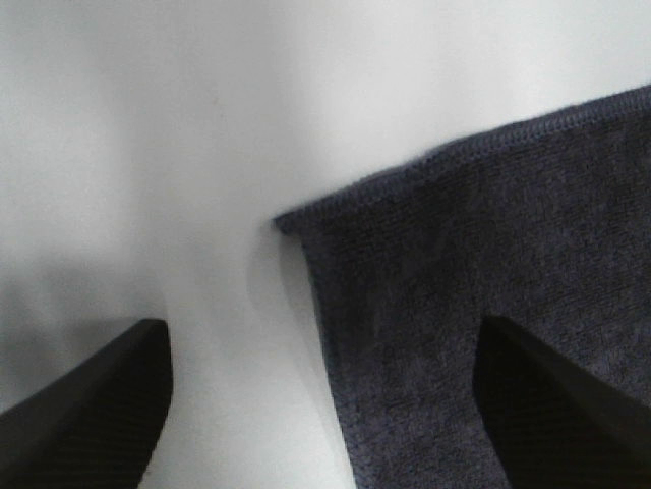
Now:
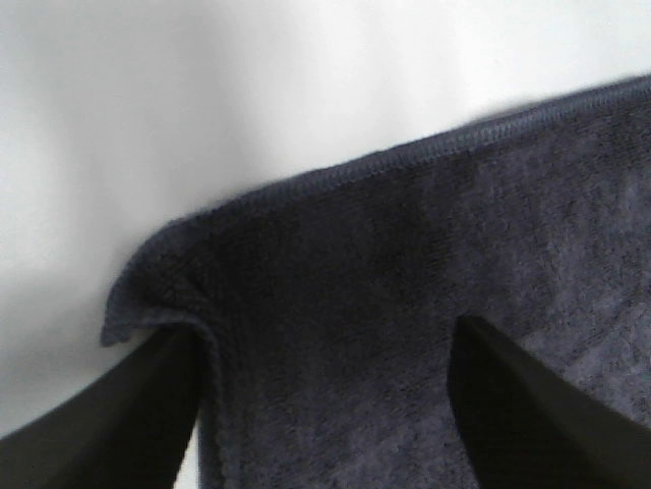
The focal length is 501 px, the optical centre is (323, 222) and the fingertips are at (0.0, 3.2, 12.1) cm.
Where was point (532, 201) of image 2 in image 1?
out of view
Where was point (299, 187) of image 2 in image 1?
[501, 138]
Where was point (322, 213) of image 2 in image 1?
[522, 163]
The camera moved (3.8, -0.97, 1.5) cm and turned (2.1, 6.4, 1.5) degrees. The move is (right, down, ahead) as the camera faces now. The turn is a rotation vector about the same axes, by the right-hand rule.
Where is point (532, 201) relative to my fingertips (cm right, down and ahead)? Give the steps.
Same point in image 1: out of view, so can't triangulate
Depth by eye ≈ 15.2 cm
Right of the camera = (x − centre x) × depth ÷ focal length = (532 − 323) × 15.2 ÷ 501 = 6.3 cm
Down from the camera = (y − centre y) × depth ÷ focal length = (201 − 222) × 15.2 ÷ 501 = -0.6 cm
From the fingertips = (right, down, depth) − fingertips = (6.3, -0.6, 15.2) − (0.0, 3.2, 12.1) = (6.3, -3.8, 3.1) cm
Between the fingers? no
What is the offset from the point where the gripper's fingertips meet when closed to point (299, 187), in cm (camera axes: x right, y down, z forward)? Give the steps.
Same point in image 1: (501, 138)
Lens distortion: small
With the camera's turn undone = (501, 138) rotated by (-2.1, -6.4, -1.5) degrees = (437, 155)
Disparity in x = 437 − 299 = 138 px
Pixels from centre = 437 − 323 = 114 px
Depth = (focal length × move right − pixels from centre × move ahead) ÷ disparity = (501 × 3.8 − 114 × 1.5) ÷ 138 = (1903.8 − 171) ÷ 138 = 1732.8 ÷ 138 = 12.6 cm
Right of the camera = (x − centre x) × depth ÷ focal length = (299 − 323) × 12.6 ÷ 501 = -0.6 cm
Down from the camera = (y − centre y) × depth ÷ focal length = (187 − 222) × 12.6 ÷ 501 = -0.9 cm
From the fingertips = (right, down, depth) − fingertips = (-0.6, -0.9, 12.6) − (0.0, 3.2, 12.1) = (-0.6, -4.1, 0.5) cm
Between the fingers? no
